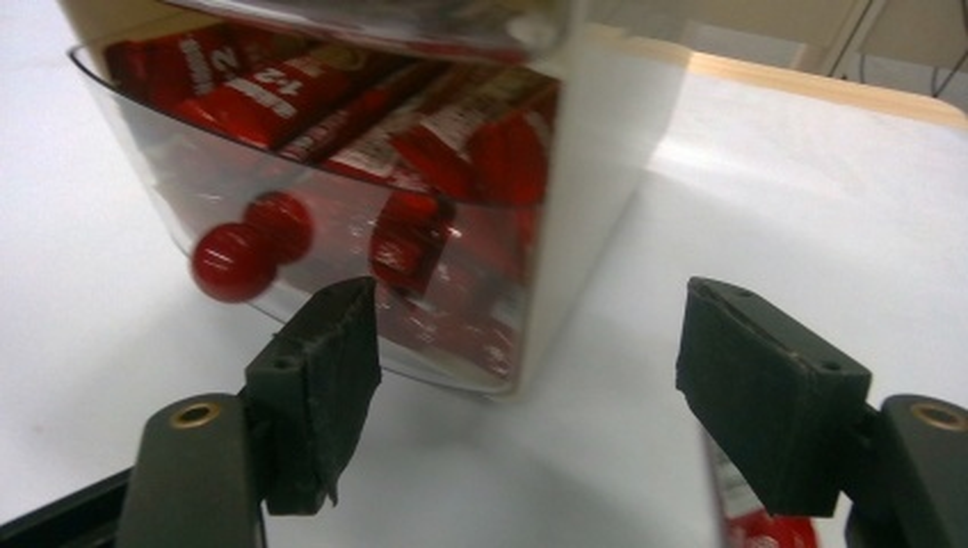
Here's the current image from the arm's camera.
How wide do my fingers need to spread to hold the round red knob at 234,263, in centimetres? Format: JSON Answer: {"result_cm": 1.6}
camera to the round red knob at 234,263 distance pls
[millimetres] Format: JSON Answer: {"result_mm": 101}
